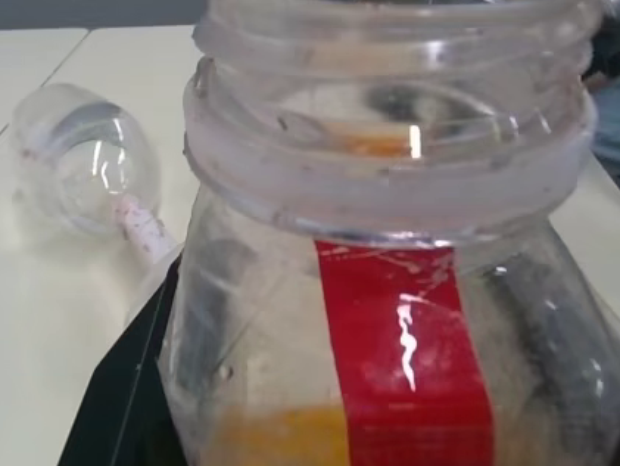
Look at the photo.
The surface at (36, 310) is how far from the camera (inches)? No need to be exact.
11
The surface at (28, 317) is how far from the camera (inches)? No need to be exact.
10
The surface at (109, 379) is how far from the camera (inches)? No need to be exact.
3
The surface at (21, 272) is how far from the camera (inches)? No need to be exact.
11
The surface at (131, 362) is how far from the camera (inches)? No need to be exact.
3
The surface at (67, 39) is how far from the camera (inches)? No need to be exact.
21
